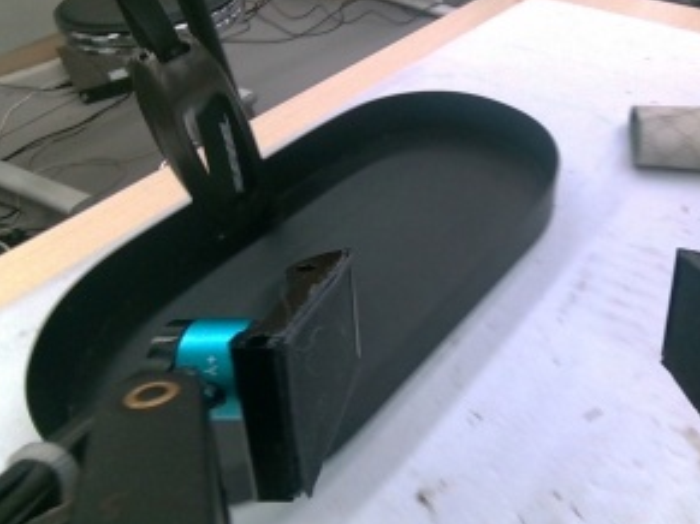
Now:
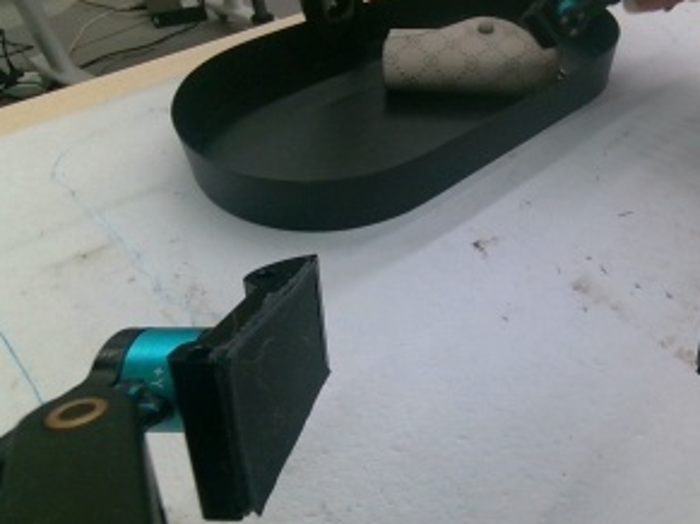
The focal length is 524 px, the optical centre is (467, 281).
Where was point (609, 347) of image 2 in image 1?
out of view
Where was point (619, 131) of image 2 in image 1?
[574, 280]
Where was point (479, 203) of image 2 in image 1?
[422, 425]
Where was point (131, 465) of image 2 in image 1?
on the gripper
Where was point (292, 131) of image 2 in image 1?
hidden
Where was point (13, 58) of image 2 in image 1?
out of view
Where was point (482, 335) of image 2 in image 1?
out of view
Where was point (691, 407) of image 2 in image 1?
out of view
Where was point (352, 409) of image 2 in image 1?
out of view
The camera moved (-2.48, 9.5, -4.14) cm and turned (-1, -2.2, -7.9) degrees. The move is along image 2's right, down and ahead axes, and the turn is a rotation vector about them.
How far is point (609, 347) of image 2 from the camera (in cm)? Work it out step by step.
In image 1: out of view, so can't triangulate
Depth: about 21.1 cm
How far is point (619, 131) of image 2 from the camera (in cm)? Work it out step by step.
In image 1: (574, 280)
Lens distortion: small
Corrected for the turn = (574, 280) rotated by (1, 2.2, 7.9) degrees = (595, 287)
Disparity in y = 287 - 131 = 156 px
Pixels from centre = 287 - 281 = 6 px
Depth = (focal length * move down - pixels from centre * move ahead) / disparity = (524 * 9.5 - 6 * (-4.14)) / 156 = (4978 - (-24.84)) / 156 = 5002.84 / 156 = 32.1 cm
